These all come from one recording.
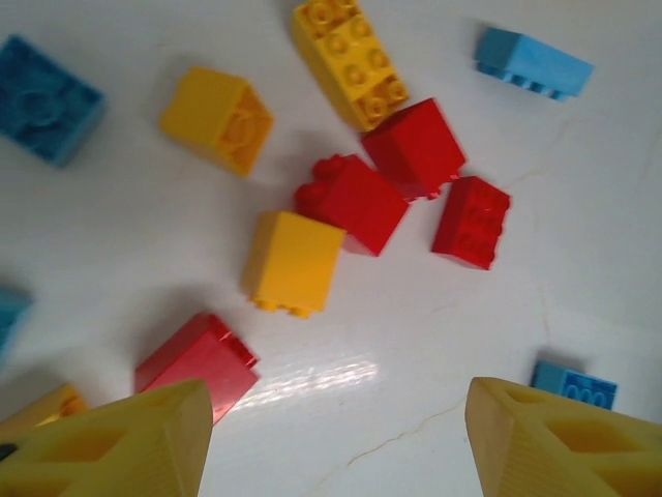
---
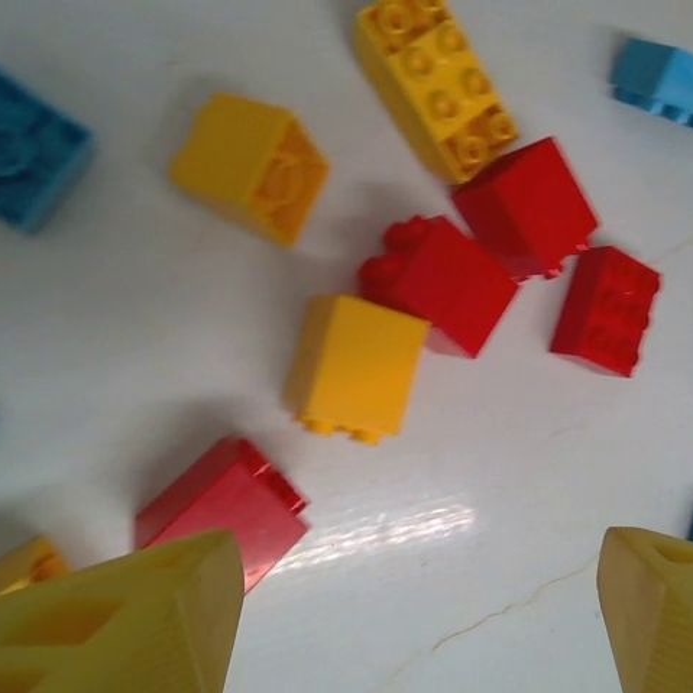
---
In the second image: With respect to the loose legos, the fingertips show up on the left side of the frame.
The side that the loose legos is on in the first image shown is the right.
